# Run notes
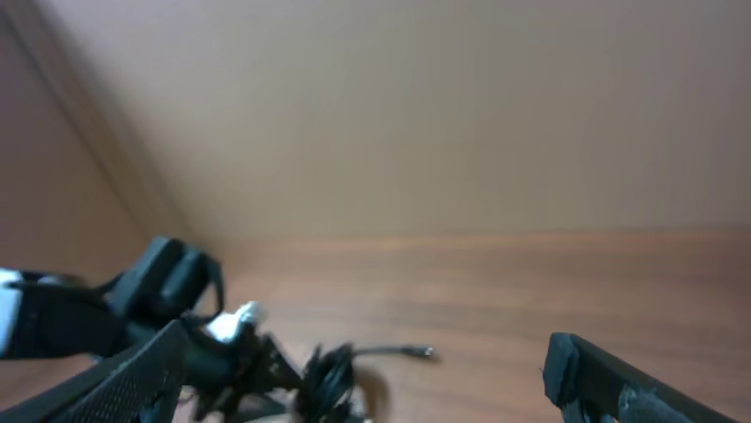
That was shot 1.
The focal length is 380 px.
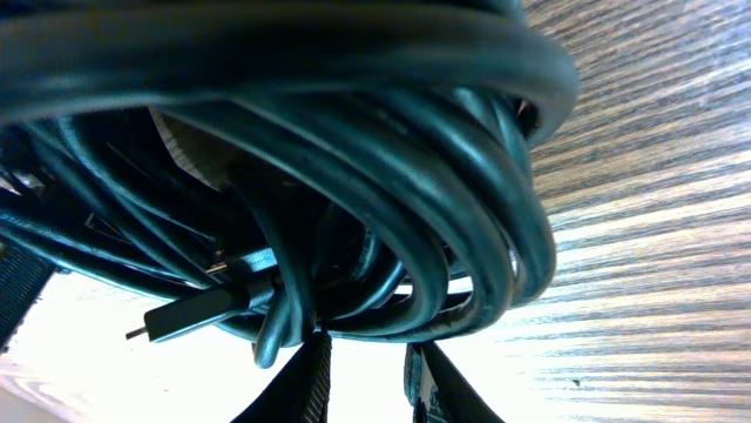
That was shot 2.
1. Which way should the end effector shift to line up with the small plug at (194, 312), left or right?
left
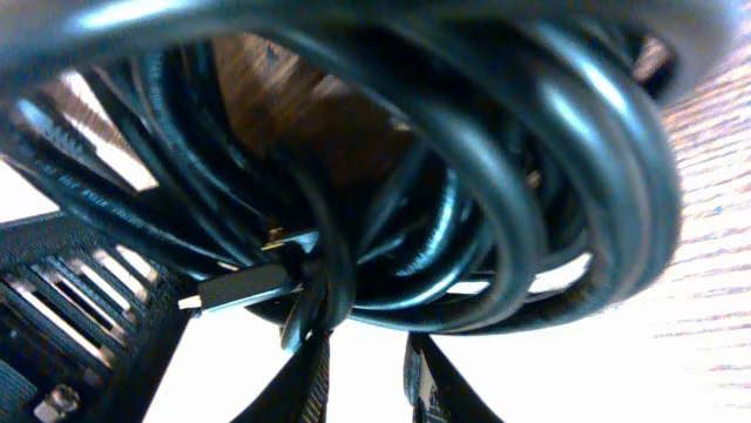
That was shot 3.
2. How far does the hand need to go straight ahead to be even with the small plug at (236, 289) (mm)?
8
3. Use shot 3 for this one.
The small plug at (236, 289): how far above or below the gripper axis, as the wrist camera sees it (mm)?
up: 12
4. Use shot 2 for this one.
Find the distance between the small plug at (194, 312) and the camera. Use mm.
90
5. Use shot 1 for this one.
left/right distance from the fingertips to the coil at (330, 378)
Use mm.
left: 49
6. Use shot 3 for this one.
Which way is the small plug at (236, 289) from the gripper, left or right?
left
